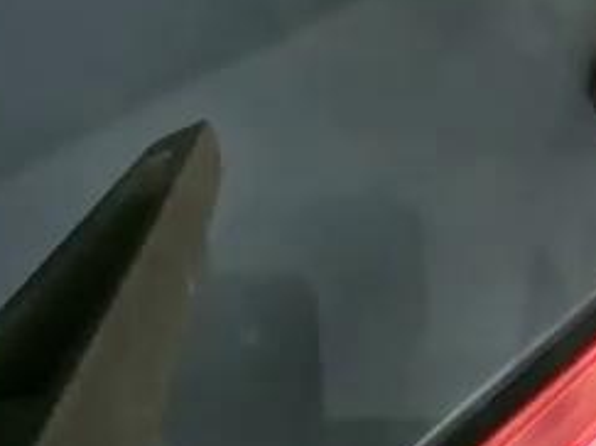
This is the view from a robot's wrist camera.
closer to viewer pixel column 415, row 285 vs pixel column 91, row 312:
pixel column 91, row 312
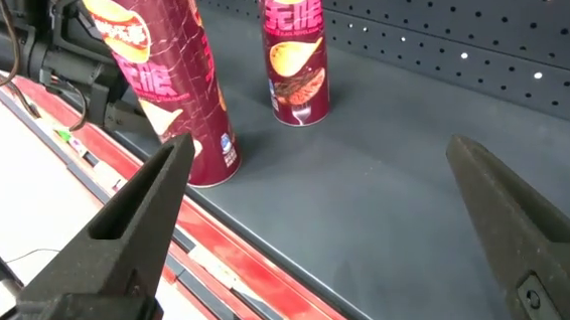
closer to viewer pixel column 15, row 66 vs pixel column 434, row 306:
pixel column 434, row 306
